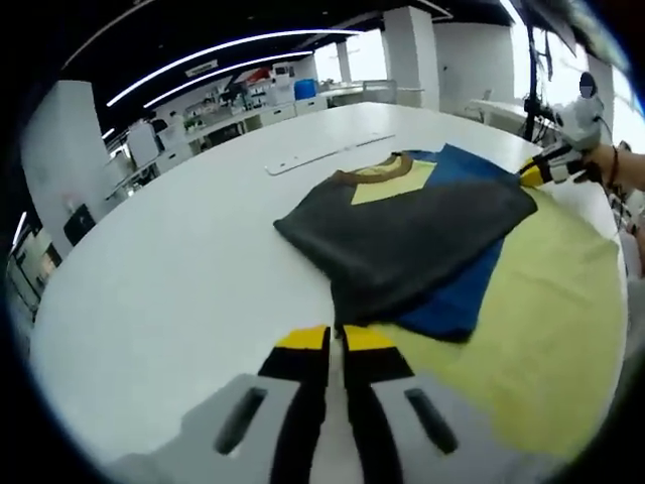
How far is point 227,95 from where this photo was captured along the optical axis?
424.8 centimetres

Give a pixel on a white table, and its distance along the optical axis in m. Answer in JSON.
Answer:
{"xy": [181, 262], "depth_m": 0.215}

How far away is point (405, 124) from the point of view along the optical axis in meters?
0.525

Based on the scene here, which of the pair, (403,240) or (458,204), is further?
(458,204)

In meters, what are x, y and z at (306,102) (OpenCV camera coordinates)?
(-0.280, -1.513, 2.019)

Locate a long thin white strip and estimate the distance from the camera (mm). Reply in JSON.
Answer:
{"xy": [323, 153], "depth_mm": 393}

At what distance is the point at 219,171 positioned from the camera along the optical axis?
44.7 centimetres

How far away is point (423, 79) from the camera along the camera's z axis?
119.30 inches

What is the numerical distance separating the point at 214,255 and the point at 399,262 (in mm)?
194

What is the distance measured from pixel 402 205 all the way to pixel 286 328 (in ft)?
0.553

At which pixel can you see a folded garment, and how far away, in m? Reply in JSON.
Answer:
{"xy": [413, 237], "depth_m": 0.179}

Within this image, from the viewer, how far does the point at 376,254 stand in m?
0.169

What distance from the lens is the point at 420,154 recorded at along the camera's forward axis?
12.66 inches

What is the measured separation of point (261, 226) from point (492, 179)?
0.327 metres

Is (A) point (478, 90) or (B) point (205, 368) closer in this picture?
(B) point (205, 368)

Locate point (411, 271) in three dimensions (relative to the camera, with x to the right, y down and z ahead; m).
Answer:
(0.059, 0.025, 0.149)

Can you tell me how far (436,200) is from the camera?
0.218m

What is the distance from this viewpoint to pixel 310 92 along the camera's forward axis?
2.093 meters

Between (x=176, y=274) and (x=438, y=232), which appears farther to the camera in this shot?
(x=176, y=274)

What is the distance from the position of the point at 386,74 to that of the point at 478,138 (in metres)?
5.421

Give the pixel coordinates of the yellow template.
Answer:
(544, 303)
